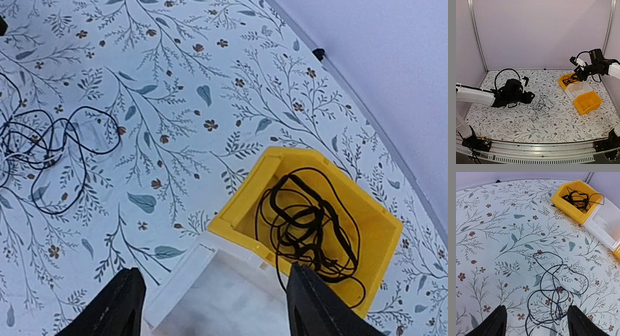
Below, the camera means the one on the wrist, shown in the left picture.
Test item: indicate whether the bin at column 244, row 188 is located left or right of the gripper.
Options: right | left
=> right
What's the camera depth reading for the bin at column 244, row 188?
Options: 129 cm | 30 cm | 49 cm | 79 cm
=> 30 cm
